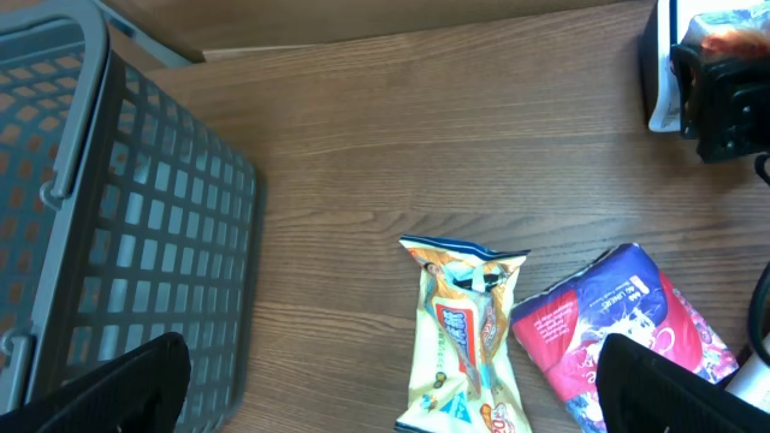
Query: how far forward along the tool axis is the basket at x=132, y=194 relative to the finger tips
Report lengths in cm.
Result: 22.9 centimetres forward.
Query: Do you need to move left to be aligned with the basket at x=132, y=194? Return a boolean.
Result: true
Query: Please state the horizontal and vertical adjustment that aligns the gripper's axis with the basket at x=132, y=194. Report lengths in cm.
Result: 21.2 centimetres left, then 5.4 centimetres down.
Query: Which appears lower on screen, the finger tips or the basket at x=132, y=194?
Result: The finger tips.
